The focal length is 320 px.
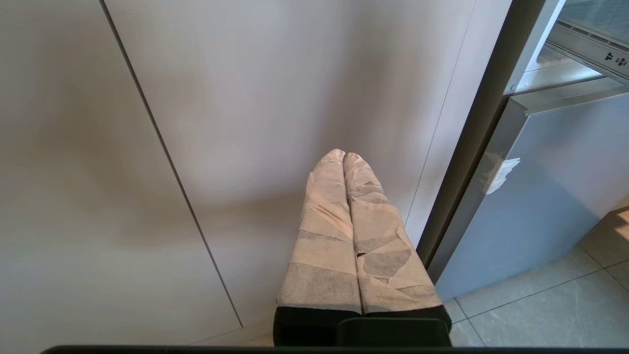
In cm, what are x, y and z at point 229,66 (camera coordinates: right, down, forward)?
(-10.0, -13.6, 39.0)

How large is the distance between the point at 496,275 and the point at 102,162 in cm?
115.5

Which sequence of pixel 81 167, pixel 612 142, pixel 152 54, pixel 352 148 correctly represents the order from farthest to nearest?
pixel 612 142, pixel 352 148, pixel 81 167, pixel 152 54

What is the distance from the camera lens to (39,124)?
365mm

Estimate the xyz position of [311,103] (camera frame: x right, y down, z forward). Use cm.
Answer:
(-0.1, -10.9, 46.7)

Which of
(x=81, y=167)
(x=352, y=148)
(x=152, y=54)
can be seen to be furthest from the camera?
(x=352, y=148)

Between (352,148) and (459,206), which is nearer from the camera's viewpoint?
(352,148)

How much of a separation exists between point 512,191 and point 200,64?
0.654 m

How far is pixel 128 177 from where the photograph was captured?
0.450 m

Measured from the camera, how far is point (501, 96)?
1.845ft

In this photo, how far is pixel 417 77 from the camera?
497 mm

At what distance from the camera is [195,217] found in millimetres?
549

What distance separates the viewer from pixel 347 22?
0.401 meters

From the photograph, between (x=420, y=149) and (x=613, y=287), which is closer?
(x=420, y=149)

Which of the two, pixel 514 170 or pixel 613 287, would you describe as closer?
pixel 514 170

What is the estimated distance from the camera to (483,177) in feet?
2.111

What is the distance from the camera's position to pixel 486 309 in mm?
1080

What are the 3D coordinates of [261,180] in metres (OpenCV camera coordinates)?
(-0.085, 0.002, 0.538)

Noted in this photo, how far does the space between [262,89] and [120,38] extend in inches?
6.43

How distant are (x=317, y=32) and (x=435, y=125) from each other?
30.2 cm

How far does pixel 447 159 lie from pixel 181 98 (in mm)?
526

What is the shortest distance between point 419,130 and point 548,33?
0.781 feet

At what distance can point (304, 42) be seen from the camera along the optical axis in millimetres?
400
